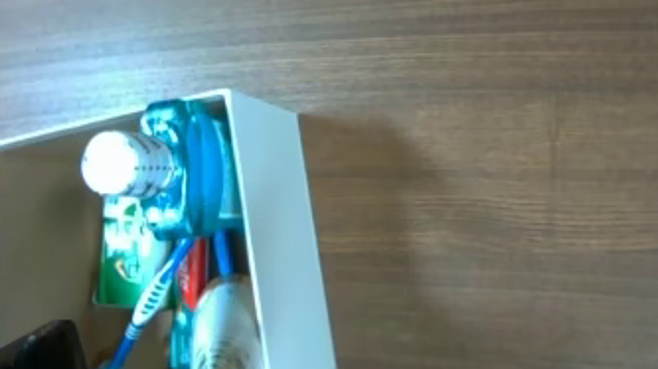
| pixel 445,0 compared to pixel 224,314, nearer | pixel 224,314 |
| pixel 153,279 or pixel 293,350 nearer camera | pixel 293,350 |
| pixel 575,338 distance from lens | 401 mm |
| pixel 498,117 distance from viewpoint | 422 mm |
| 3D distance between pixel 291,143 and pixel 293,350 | 137 mm |
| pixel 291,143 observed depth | 447 mm |
